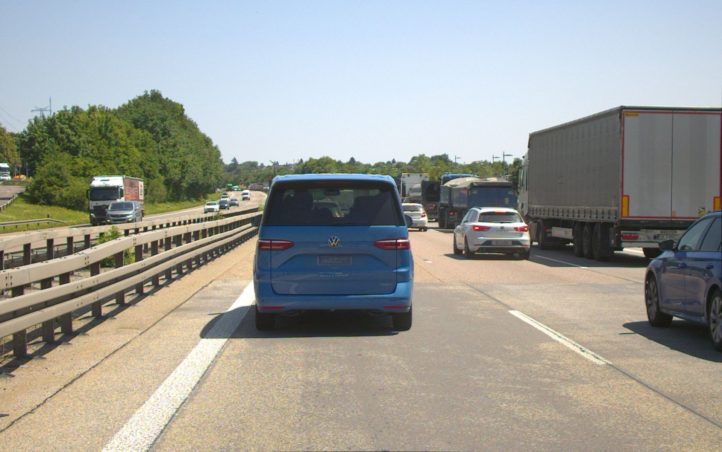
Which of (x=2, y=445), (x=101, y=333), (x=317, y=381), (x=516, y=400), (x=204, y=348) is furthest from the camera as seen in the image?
(x=101, y=333)

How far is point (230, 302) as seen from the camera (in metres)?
19.7

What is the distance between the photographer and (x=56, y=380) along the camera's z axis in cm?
1144

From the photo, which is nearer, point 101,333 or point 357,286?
point 357,286

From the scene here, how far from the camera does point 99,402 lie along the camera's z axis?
10051 millimetres

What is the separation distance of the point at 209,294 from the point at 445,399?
38.3ft

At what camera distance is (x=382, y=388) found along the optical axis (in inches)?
418

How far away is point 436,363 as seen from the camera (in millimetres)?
12370

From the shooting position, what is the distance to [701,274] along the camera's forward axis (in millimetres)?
14154

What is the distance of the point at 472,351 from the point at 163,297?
8.40 metres

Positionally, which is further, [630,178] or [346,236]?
[630,178]

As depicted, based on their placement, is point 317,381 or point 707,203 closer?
point 317,381

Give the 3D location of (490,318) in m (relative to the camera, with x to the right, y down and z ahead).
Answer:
(1.76, 1.27, 17.11)

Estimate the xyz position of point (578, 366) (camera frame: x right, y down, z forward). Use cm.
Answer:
(206, 135, 1207)

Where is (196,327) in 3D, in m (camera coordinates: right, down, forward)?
(-2.02, 1.30, 16.00)

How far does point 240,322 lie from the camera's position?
53.9ft

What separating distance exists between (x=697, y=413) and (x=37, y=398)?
5.15 m

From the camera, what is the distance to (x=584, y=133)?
124 ft

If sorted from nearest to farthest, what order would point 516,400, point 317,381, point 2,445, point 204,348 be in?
point 2,445, point 516,400, point 317,381, point 204,348

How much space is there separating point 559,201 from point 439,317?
25.0m

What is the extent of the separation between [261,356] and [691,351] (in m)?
4.41

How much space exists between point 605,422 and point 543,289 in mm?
13737

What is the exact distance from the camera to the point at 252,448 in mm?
8035
